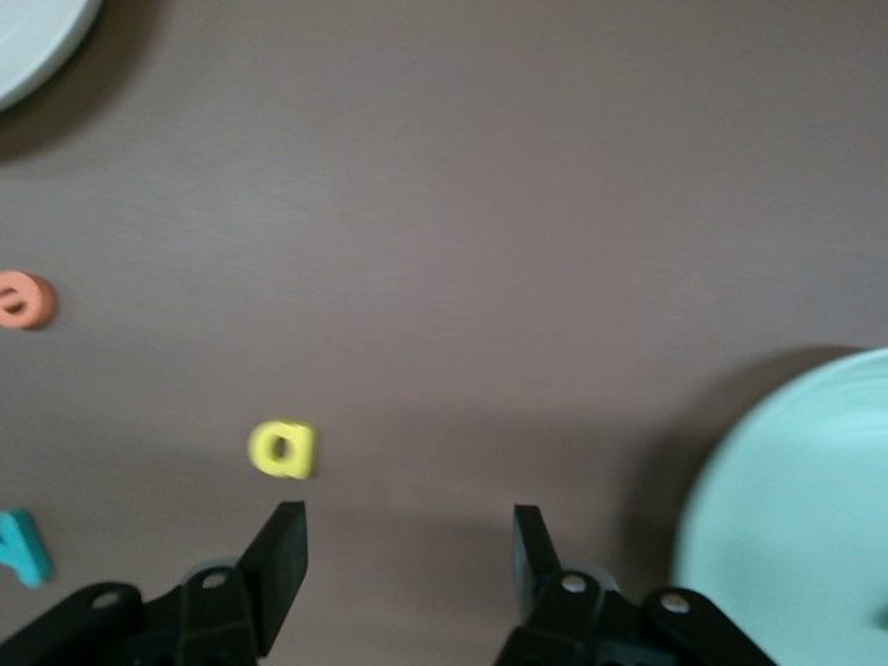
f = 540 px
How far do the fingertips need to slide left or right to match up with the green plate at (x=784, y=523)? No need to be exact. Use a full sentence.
Centering the tool tip on the green plate calls for a sideways translation of 16 cm to the right.
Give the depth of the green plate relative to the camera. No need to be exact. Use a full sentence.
The green plate has a depth from the camera of 23 cm.
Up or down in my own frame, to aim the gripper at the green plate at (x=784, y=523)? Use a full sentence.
In the tool frame, the vertical direction toward the green plate at (x=784, y=523) is down.
